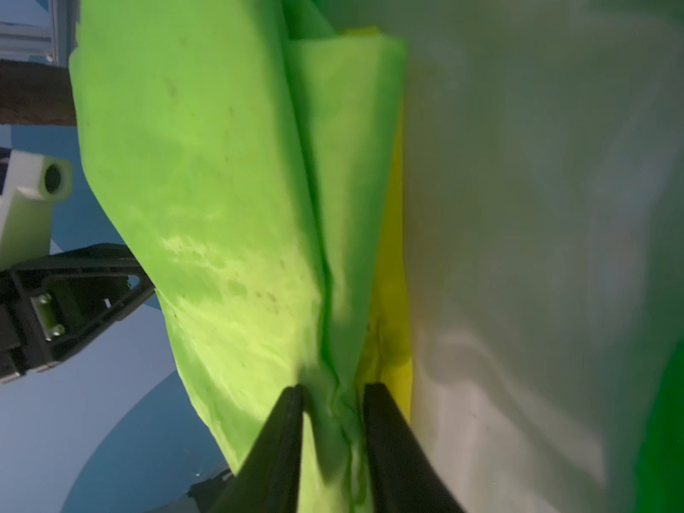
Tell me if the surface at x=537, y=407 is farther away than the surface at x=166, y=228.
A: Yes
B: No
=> B
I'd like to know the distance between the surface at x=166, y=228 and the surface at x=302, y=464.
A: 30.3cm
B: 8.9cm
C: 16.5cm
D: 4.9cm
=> B
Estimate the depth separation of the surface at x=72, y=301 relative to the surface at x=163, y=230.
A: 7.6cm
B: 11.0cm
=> A
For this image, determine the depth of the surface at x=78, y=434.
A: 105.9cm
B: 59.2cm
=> B
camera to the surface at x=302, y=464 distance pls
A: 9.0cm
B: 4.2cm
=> A
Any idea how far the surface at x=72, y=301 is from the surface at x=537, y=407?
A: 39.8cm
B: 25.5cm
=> B
